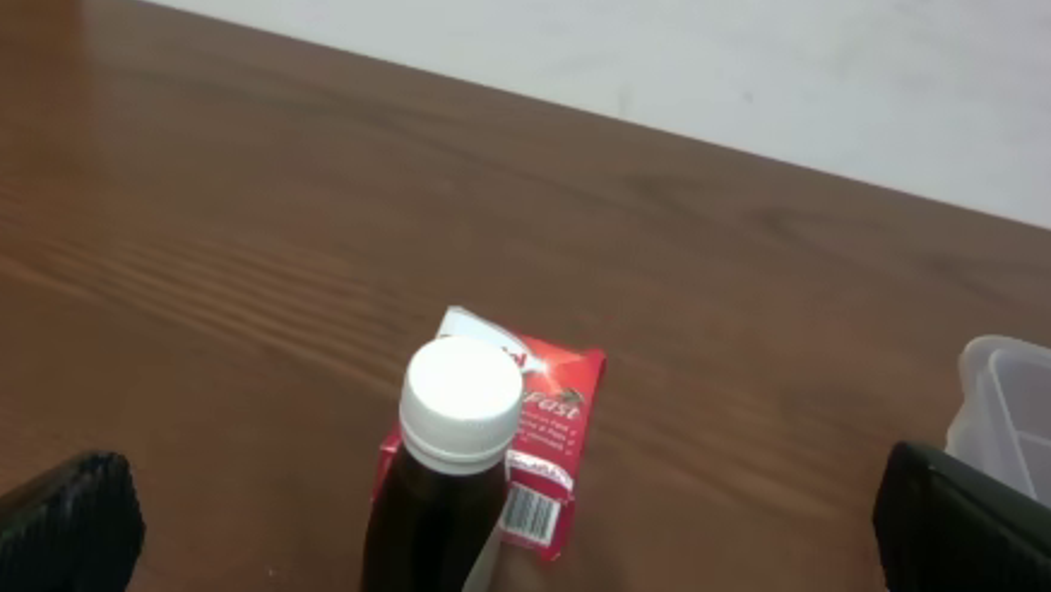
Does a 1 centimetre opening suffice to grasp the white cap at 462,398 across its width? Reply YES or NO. NO
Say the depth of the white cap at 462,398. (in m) The white cap at 462,398 sits about 0.188 metres away.
